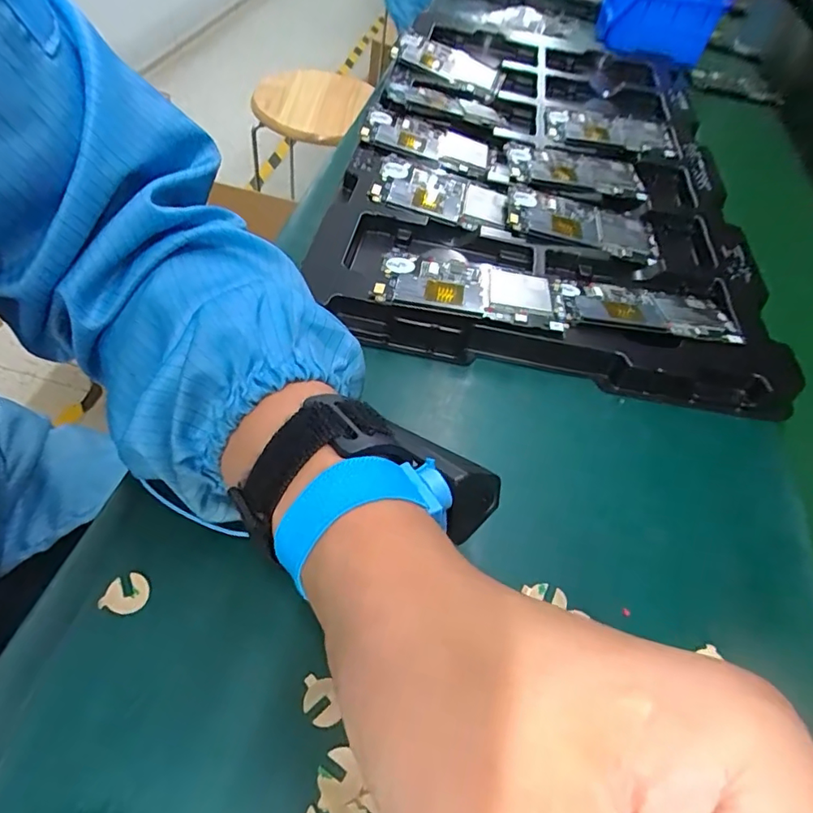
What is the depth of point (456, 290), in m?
0.337
